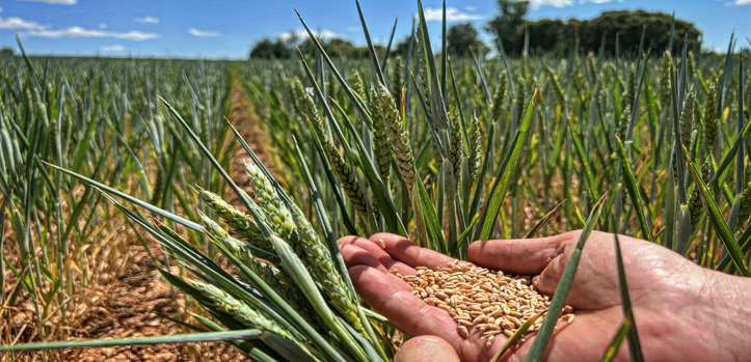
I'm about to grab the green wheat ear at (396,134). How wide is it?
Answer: 1.5 centimetres
